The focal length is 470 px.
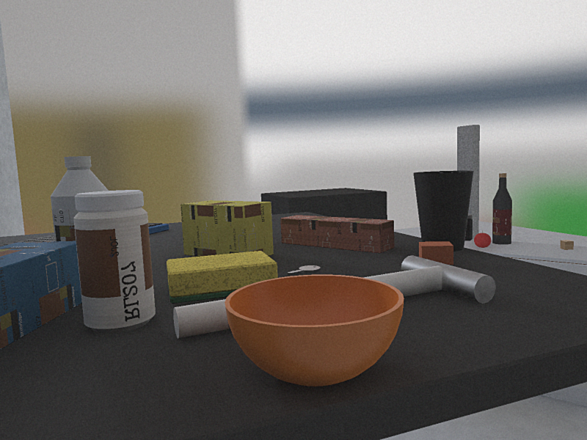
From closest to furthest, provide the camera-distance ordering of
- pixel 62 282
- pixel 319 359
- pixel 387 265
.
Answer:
pixel 319 359 < pixel 62 282 < pixel 387 265

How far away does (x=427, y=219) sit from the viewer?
68.0cm

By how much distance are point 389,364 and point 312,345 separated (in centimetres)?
8.9

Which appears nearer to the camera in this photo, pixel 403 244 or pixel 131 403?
pixel 131 403

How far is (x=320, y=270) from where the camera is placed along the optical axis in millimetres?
591

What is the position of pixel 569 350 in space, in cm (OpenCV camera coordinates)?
(19.5, 9.2, 33.0)

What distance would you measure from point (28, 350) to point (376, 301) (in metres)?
0.27

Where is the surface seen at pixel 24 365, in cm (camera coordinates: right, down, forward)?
(-19.5, 10.6, 33.9)

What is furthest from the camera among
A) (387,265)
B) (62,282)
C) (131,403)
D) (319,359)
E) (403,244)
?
(403,244)

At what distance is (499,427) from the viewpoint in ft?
5.25

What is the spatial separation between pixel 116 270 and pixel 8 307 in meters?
0.09

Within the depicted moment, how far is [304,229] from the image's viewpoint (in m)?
0.77

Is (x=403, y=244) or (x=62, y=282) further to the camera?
(x=403, y=244)

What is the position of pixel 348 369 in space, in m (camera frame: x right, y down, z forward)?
(0.031, 0.086, 0.268)

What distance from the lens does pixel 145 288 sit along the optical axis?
0.41 meters

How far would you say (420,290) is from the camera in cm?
46.1

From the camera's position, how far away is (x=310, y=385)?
0.28 meters

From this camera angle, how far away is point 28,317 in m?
0.41

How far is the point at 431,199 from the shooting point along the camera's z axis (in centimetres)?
66.8

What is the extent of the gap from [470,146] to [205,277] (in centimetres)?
241.1

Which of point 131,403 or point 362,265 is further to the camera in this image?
point 362,265

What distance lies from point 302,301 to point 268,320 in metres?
0.03

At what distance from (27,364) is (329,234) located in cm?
47.6
